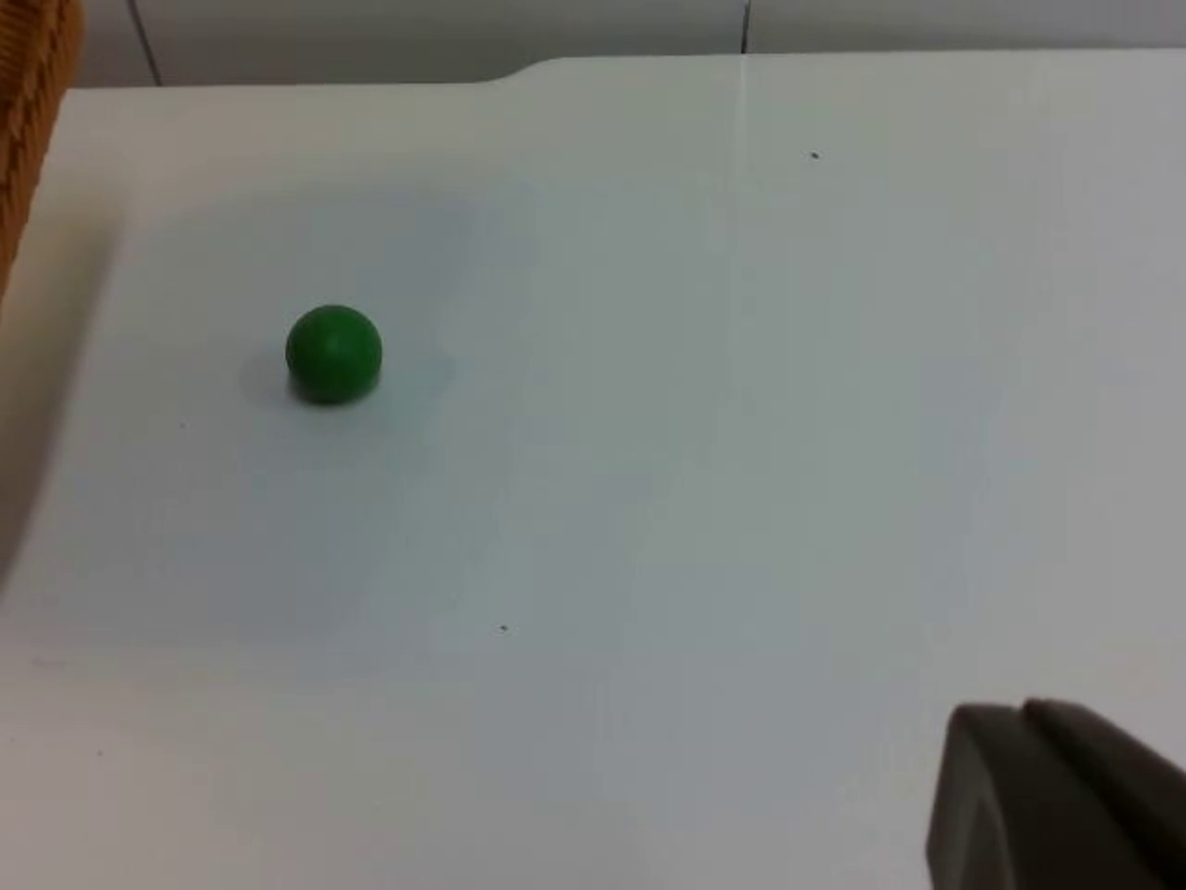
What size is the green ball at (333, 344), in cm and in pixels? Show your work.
Actual size ≈ 4.5 cm
Endpoints: (333, 306), (333, 403)
Size in pixels = 403 − 306 = 97 px
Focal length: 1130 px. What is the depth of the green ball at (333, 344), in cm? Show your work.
Distance from the camera = focal length × actual size / size in pixels = 1130 × 4.5 / 97 = 52.4 cm
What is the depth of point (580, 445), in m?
0.524
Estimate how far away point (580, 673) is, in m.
0.443
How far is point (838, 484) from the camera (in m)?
0.506
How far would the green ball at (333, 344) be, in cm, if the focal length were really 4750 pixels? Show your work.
Distance from the camera = focal length × actual size / size in pixels = 4750 × 4.5 / 97 = 220.4 cm
